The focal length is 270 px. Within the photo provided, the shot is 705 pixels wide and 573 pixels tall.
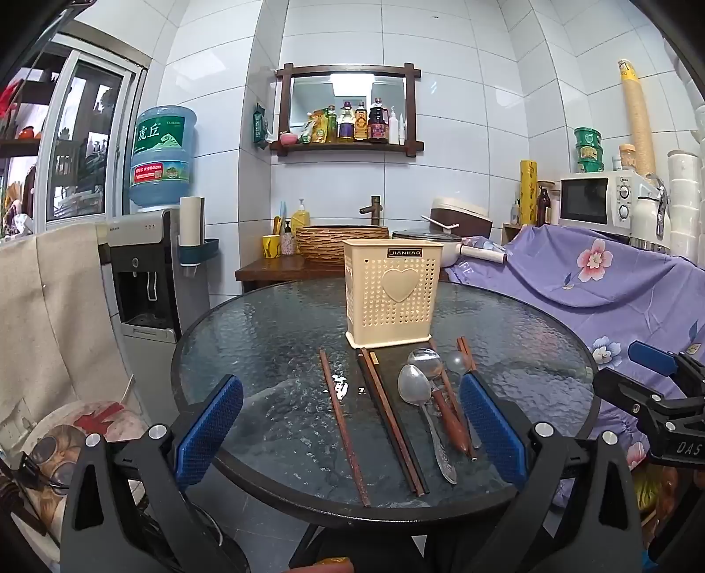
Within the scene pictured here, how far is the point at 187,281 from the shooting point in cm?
87.7

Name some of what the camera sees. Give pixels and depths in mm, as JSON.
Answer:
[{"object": "heart emblem", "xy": [391, 292], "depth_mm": 385}]

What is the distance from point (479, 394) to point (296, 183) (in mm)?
1417

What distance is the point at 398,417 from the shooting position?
0.25m

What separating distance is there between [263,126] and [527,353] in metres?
1.24

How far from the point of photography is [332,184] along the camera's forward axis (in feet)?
4.30

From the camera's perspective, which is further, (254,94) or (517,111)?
(517,111)

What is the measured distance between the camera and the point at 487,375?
32.4 centimetres

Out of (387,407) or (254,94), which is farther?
(254,94)

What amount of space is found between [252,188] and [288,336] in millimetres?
904

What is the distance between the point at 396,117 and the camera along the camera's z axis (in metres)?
1.19

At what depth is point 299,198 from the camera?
1334 millimetres

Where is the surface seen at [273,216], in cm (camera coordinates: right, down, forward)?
(-41.7, -42.7, 135.8)

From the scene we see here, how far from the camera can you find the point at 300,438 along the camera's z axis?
22.7cm

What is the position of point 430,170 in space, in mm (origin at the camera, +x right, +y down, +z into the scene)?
(416, -668, 1277)

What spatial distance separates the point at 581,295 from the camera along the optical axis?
2.122 feet

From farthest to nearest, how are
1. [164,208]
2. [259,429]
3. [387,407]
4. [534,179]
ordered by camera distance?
[534,179] → [164,208] → [387,407] → [259,429]

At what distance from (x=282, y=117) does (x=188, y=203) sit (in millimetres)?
802
